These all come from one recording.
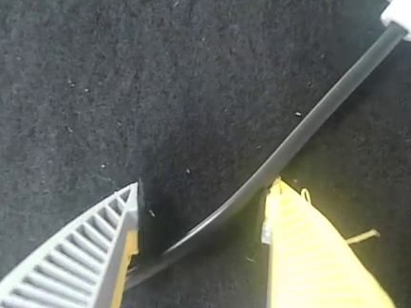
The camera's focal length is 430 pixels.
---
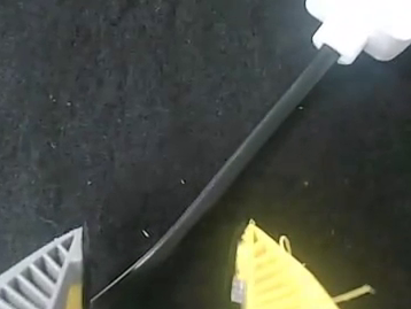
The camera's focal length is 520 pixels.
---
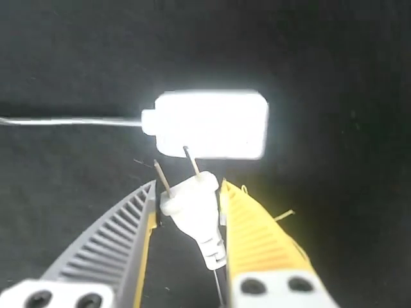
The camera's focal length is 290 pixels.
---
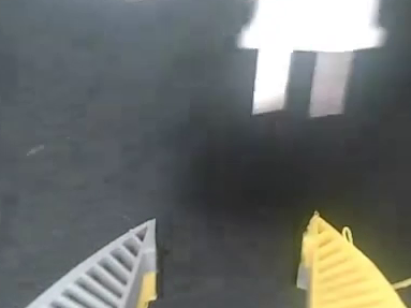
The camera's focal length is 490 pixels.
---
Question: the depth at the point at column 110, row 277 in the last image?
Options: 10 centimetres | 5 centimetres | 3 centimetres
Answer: 10 centimetres

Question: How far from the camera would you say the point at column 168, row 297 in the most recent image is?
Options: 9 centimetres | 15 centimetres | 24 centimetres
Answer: 15 centimetres

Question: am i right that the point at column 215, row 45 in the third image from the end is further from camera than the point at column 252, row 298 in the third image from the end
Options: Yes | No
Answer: Yes

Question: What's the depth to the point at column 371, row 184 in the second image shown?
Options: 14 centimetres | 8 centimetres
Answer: 14 centimetres

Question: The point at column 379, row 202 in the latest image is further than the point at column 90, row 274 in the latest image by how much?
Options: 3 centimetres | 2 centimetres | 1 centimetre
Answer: 3 centimetres

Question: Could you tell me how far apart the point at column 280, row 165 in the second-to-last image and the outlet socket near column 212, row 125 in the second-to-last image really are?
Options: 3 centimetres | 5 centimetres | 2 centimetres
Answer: 5 centimetres

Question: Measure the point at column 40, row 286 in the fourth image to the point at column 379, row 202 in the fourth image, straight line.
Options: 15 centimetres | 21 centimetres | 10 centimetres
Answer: 10 centimetres

